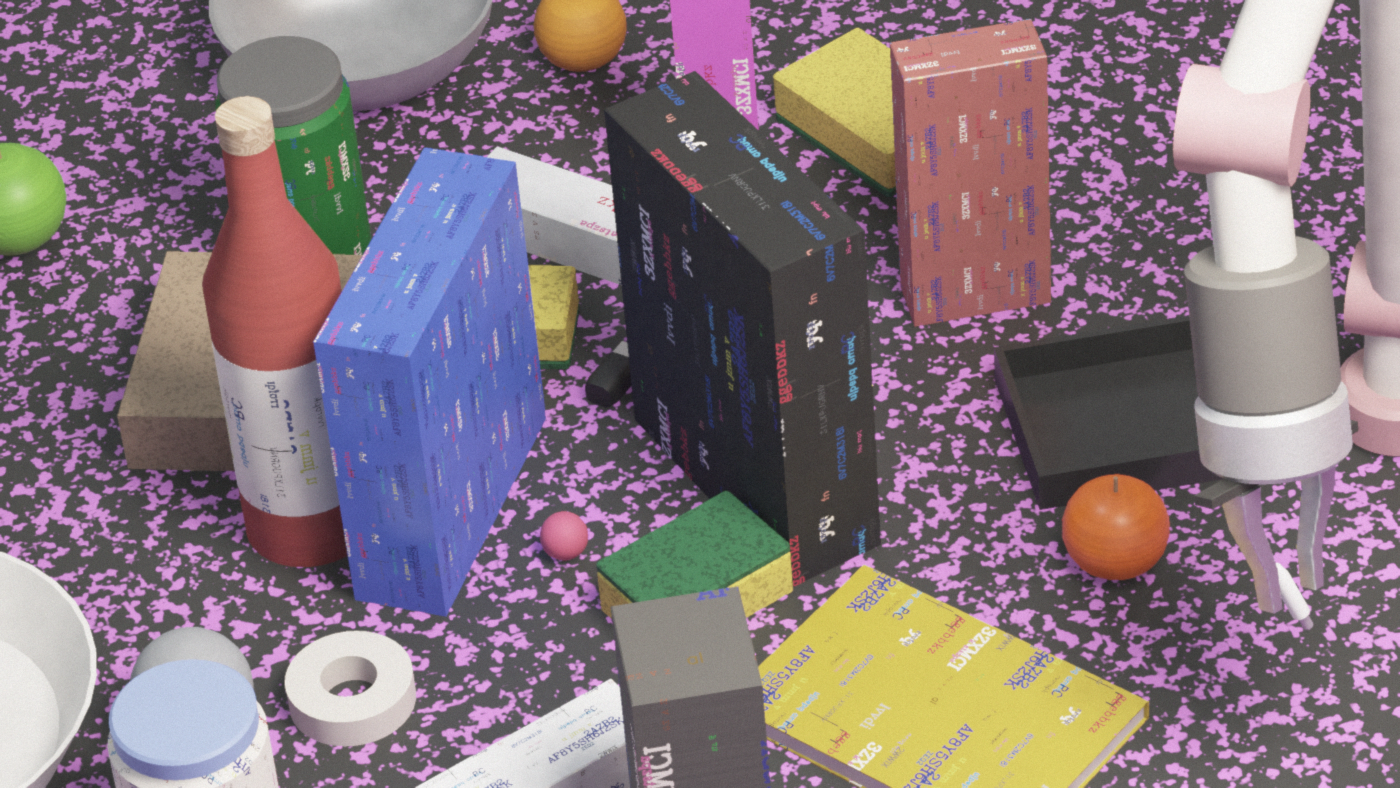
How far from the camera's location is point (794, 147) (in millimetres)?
2845

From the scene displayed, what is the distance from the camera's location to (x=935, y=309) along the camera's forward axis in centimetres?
270.1

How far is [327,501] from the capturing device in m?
2.56

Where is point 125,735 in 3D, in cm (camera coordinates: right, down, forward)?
(-30.1, 17.9, 235.4)

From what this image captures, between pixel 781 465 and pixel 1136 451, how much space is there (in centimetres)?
24.1

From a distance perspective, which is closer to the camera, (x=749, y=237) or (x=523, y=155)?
(x=749, y=237)

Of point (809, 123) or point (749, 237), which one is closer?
point (749, 237)

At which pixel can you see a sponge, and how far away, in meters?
[701, 559], 2.513 meters

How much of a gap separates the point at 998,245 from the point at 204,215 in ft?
1.69

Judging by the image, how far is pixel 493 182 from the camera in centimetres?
252.3

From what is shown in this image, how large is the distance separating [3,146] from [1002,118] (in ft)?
2.08

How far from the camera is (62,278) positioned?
9.168ft

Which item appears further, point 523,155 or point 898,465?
point 523,155

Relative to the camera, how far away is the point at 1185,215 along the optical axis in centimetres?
277.0

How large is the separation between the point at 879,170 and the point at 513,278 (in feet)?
1.06

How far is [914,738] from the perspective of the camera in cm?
243.2

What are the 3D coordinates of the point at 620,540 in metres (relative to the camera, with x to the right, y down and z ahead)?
(-0.046, 0.084, 2.584)

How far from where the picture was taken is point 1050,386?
2.65 m
